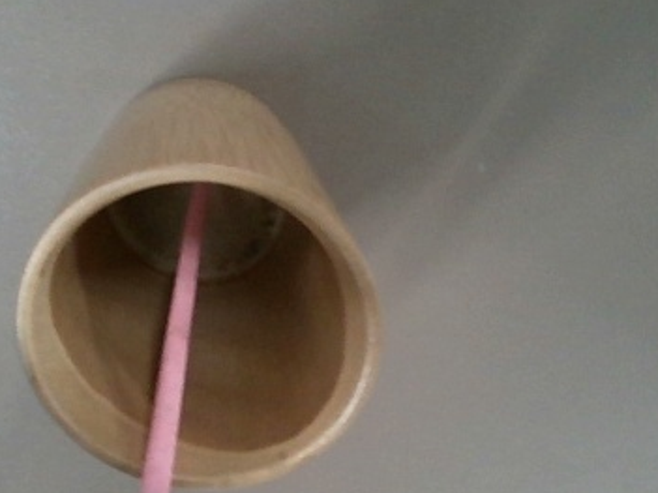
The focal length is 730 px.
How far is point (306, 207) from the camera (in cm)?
15.0
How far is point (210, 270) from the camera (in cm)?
27.6
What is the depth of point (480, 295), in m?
0.304
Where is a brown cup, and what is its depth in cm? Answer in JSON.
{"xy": [285, 336], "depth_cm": 21.7}
